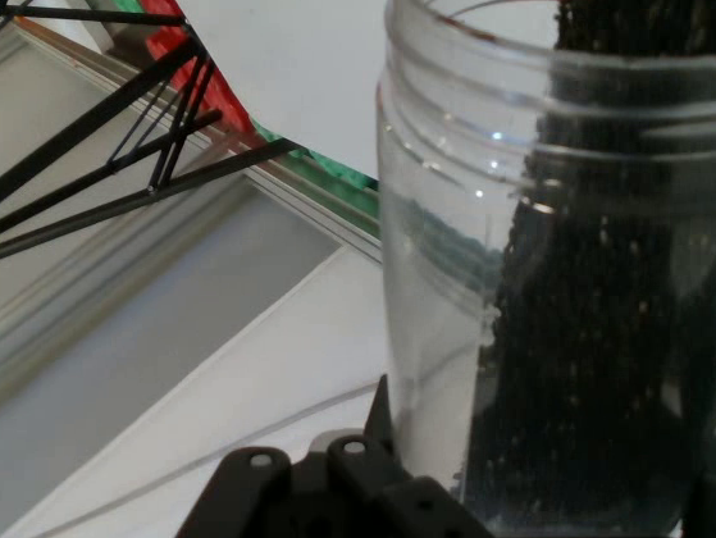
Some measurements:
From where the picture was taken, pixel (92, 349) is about 1018 millimeters away.
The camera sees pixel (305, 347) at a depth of 819 millimeters.
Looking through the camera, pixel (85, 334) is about 1052 millimeters away.
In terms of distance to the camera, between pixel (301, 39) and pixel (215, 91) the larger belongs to pixel (215, 91).
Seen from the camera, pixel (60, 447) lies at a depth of 899 millimeters.
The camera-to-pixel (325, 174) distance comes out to 920 millimeters.
